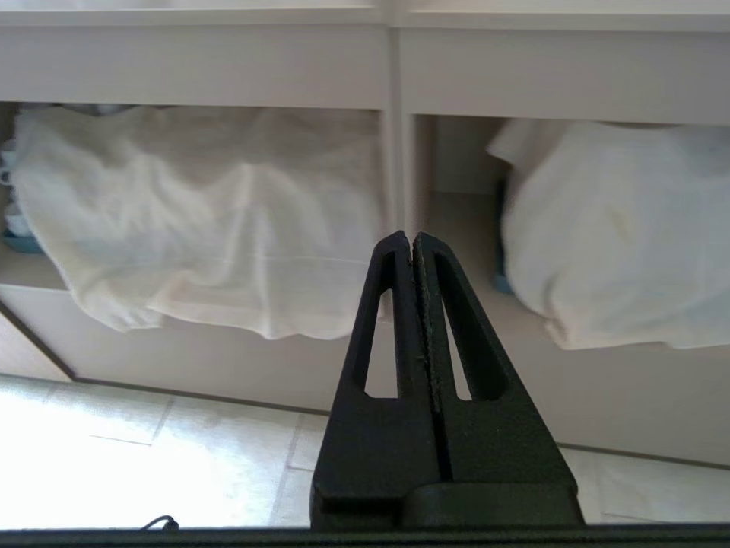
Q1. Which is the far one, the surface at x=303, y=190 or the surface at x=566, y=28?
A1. The surface at x=303, y=190.

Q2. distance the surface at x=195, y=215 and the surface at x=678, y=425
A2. Around 94.0 cm.

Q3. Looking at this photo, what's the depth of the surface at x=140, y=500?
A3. Around 106.7 cm.

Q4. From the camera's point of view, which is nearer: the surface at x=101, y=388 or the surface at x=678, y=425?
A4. The surface at x=678, y=425.

